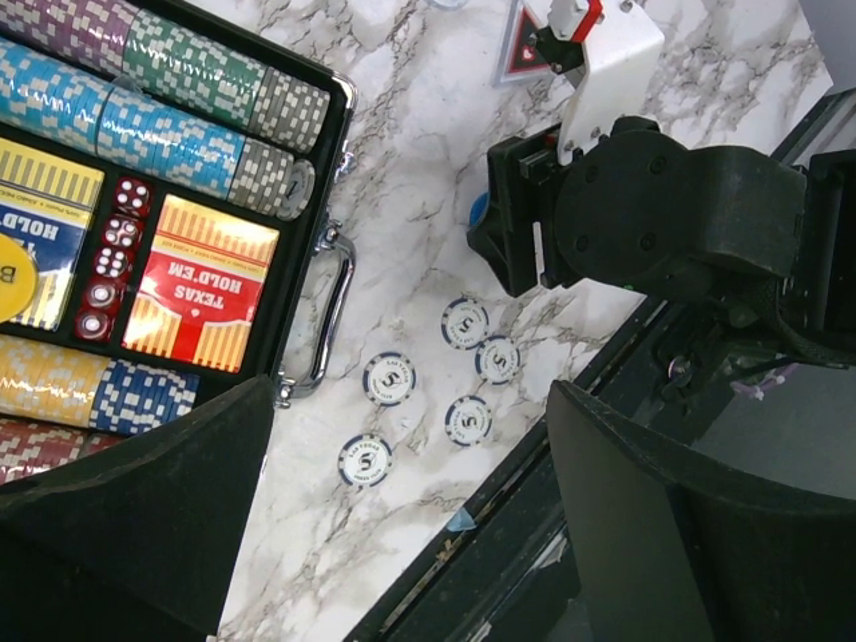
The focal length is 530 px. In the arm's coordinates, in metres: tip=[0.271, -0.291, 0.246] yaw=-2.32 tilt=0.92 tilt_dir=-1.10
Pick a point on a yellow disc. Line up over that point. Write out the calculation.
Yellow disc: at (19, 277)
Spot straight below the gripper: (290, 346)
Error right in the picture ~ -0.143 m
Error up in the picture ~ 0.042 m
Picture right, in the arm's axes = (cos(yaw), sin(yaw)) = (cos(-2.32), sin(-2.32)) = (-0.681, -0.732)
Picture up, in the arm's axes = (-sin(yaw), cos(yaw)) = (0.732, -0.681)
Move = error right * picture right + error up * picture up = -0.143 * (-0.681, -0.732) + 0.042 * (0.732, -0.681) = (0.128, 0.076) m
New position = tip + move = (0.271, -0.291) + (0.128, 0.076) = (0.399, -0.215) m
Distance to move = sqrt(0.128**2 + 0.076**2) = 0.149 m
Lined up before moving (within 0.02 m)? 0.149 >= 0.02, so no
